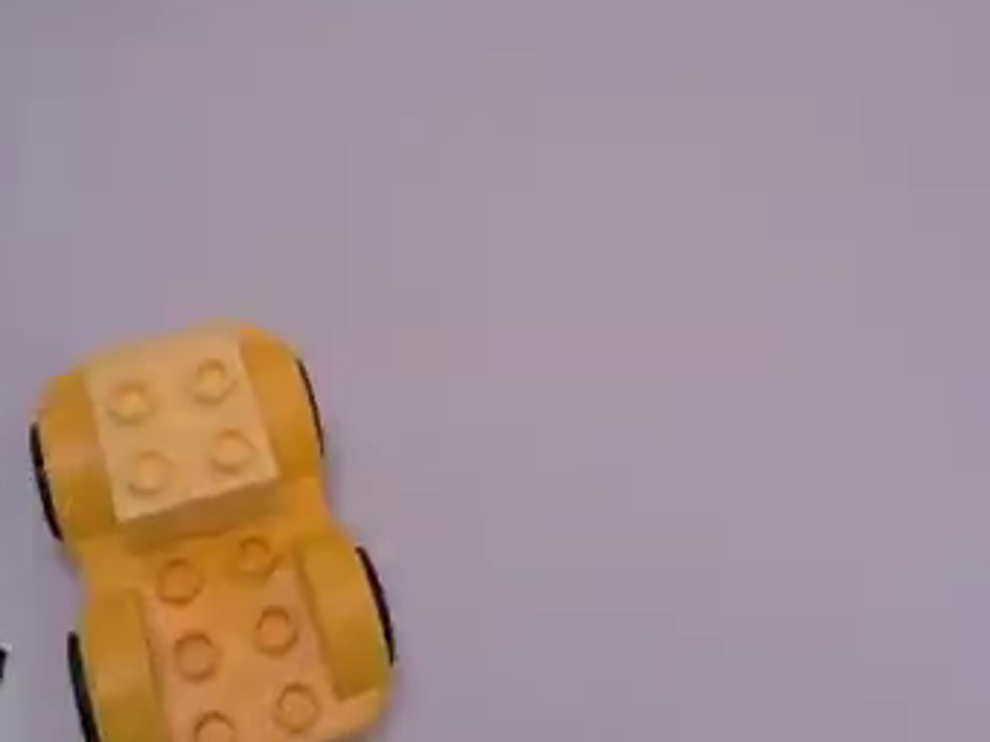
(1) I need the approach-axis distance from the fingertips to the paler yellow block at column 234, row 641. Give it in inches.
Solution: 4.0
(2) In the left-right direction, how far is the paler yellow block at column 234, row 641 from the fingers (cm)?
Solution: left: 6.3
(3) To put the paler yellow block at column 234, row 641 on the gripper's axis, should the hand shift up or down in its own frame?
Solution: down
